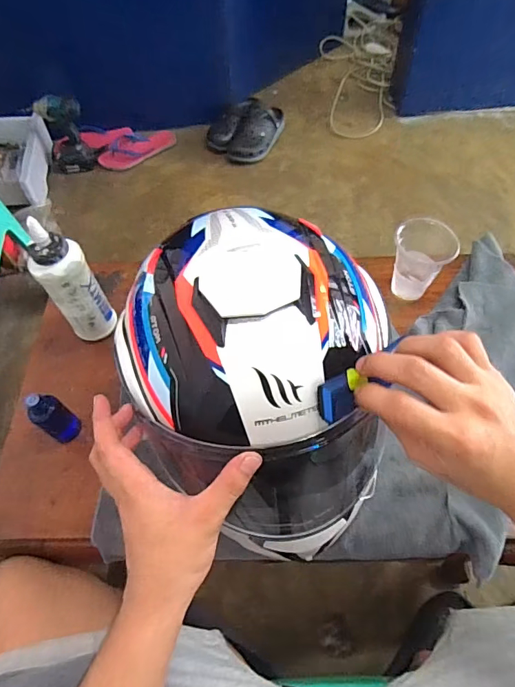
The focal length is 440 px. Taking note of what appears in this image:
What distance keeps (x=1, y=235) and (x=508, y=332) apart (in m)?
0.930

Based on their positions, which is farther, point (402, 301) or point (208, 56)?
point (208, 56)

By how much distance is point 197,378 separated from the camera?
15.18 inches

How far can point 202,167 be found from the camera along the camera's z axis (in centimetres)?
152.9

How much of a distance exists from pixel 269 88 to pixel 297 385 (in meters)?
1.734

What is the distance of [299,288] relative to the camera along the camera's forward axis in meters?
0.340

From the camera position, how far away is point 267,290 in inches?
13.40

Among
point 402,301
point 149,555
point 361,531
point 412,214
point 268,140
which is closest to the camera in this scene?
point 149,555

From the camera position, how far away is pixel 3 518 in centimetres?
49.7

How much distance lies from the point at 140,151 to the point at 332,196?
2.324 ft

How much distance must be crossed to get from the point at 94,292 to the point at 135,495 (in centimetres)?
32.4

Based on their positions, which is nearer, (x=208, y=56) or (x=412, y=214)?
(x=412, y=214)

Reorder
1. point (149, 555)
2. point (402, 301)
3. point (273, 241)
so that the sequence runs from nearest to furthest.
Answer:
point (149, 555)
point (273, 241)
point (402, 301)

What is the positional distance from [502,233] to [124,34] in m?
1.407

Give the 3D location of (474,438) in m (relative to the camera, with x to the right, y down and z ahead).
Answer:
(0.137, 0.060, 0.279)

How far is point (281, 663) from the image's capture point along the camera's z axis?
85.3cm

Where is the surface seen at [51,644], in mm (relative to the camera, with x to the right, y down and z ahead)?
(-203, 296, 436)

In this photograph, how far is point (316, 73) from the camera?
174.5 centimetres

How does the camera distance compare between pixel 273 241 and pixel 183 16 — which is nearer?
pixel 273 241

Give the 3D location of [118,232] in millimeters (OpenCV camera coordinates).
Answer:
(-429, -344, 1373)

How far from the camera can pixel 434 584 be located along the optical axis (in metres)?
0.859

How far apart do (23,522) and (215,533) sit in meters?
0.295

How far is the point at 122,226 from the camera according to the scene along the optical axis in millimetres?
1393
